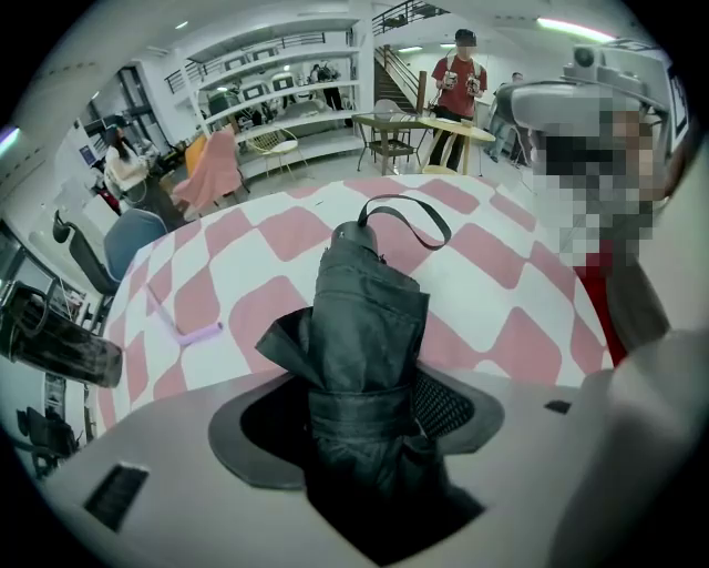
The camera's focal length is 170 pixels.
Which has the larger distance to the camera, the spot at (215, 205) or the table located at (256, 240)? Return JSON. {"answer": "spot at (215, 205)"}
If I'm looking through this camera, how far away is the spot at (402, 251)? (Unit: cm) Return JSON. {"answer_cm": 16.0}
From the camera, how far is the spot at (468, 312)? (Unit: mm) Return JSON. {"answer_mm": 126}
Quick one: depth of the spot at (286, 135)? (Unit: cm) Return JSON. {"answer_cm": 196.7}
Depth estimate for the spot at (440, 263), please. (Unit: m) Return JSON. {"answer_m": 0.151}
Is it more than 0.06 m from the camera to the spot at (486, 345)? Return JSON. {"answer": true}
